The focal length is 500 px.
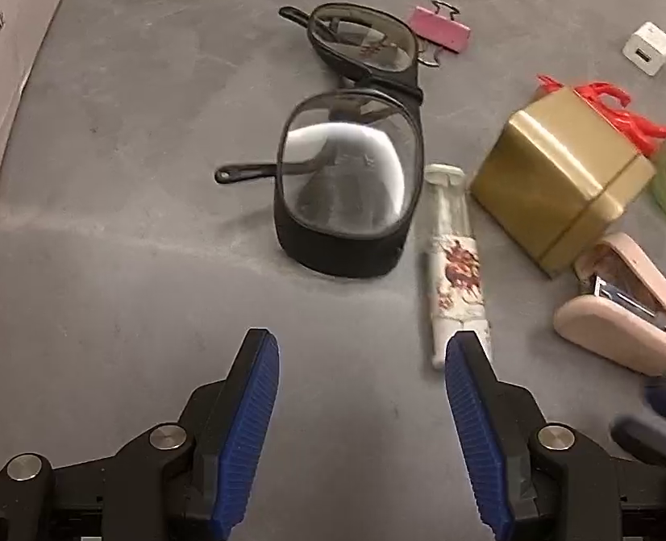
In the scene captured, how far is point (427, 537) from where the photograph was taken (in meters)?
0.132

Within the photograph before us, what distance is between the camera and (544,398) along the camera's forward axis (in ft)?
0.519

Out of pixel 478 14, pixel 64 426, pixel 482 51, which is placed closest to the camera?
pixel 64 426

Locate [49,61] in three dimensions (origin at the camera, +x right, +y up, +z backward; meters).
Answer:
(-0.142, 0.098, -0.200)

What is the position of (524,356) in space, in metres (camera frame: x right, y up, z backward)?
(0.067, -0.032, -0.165)

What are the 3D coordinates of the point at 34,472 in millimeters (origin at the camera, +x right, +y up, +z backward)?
(-50, -36, -68)

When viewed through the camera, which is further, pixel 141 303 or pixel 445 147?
pixel 445 147

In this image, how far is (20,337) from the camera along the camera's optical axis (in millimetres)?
140

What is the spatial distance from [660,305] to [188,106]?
20.7cm

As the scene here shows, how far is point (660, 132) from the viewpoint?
0.747ft

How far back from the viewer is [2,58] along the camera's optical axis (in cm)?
15.4

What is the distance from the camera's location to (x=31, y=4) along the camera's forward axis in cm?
17.7

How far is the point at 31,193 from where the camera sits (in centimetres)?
16.5

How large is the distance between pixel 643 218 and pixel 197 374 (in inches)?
8.31

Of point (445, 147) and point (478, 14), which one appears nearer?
point (445, 147)

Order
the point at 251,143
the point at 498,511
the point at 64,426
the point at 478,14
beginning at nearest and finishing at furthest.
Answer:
the point at 498,511
the point at 64,426
the point at 251,143
the point at 478,14

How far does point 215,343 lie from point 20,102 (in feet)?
0.484

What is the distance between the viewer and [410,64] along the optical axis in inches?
7.72

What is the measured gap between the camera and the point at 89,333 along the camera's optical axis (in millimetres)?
146

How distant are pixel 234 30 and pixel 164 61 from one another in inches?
1.65

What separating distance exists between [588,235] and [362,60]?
0.115m

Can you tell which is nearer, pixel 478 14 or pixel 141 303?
pixel 141 303

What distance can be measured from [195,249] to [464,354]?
0.101m
